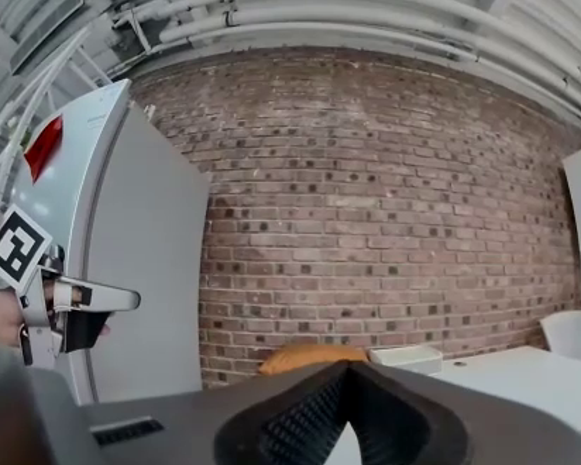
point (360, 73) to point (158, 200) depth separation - 44 cm
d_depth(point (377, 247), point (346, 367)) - 74 cm
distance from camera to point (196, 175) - 83 cm
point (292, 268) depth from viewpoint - 87 cm
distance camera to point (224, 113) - 112 cm
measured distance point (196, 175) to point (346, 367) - 88 cm
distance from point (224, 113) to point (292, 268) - 90 cm
